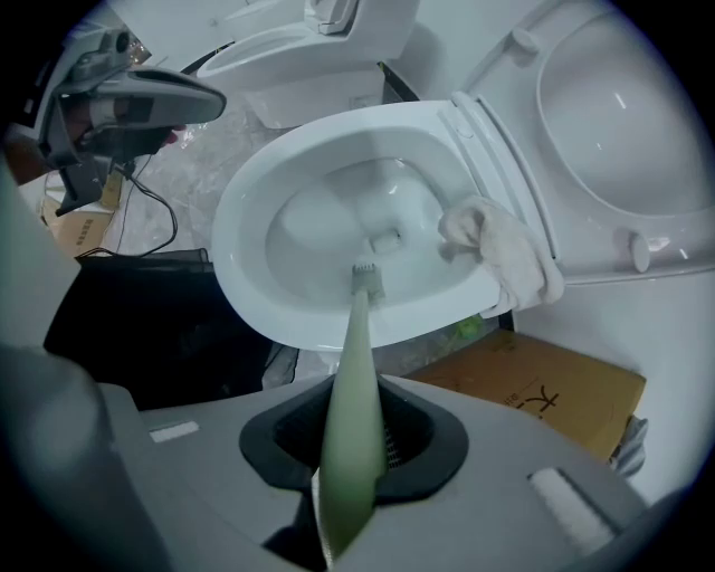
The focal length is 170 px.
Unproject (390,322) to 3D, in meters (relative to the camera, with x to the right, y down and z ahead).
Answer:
(0.041, 0.041, 0.206)

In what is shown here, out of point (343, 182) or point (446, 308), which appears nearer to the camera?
point (446, 308)

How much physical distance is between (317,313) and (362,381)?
131 millimetres

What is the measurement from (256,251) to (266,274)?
0.039 metres

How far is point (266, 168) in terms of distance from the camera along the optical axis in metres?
0.187

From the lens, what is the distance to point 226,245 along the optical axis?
0.191m

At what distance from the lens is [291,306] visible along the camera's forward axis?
206 millimetres

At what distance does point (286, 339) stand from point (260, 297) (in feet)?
0.204

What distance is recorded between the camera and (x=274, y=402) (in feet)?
0.198

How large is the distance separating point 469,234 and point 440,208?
0.148m

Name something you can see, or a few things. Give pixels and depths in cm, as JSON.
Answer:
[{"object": "bowl", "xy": [240, 257], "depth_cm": 20.4}, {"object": "brush handle", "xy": [352, 391], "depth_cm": 8.0}]

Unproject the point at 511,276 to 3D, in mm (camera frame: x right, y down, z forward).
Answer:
(208, -18, 182)

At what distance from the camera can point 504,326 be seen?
0.634 meters

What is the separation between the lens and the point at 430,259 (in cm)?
35.9

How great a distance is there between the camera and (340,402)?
75 millimetres

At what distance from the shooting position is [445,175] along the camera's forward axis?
25.0cm

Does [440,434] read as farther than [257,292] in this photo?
No
